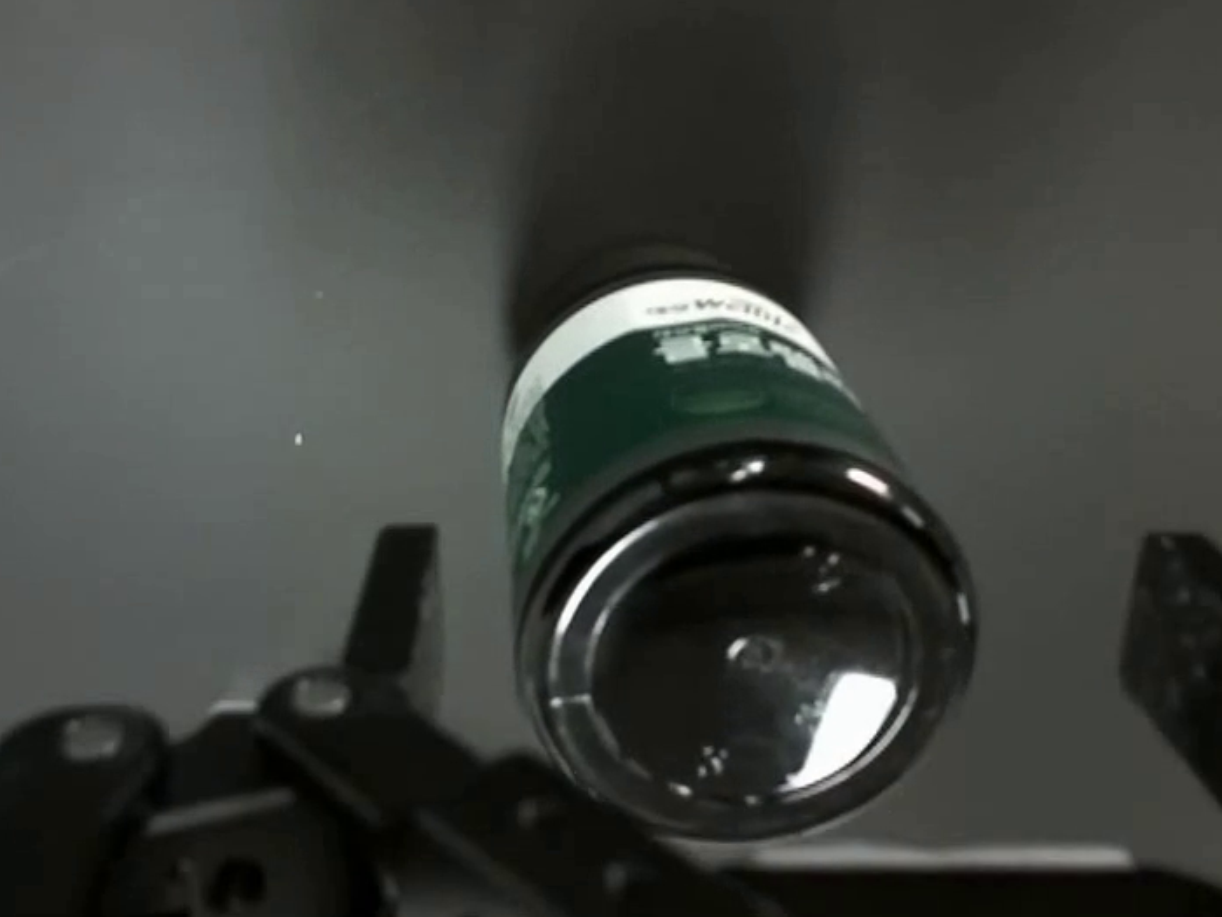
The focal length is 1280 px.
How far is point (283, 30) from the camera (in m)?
0.245
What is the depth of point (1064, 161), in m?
0.267
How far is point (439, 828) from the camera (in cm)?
8.9
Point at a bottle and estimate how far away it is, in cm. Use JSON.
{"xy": [744, 592], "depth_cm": 16.6}
